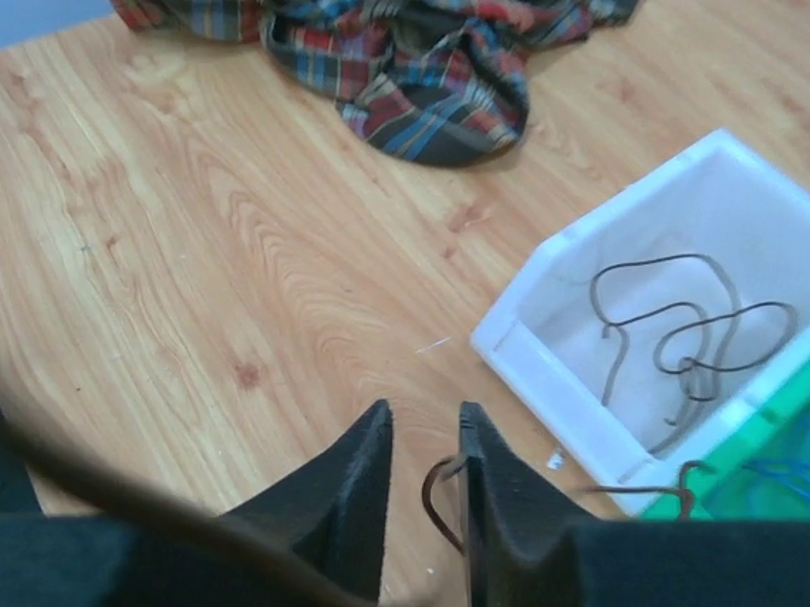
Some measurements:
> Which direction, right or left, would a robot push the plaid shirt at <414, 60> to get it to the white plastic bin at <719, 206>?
right
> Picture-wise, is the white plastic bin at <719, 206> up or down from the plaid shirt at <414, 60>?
down
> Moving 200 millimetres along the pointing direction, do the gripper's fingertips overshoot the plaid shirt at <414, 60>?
no
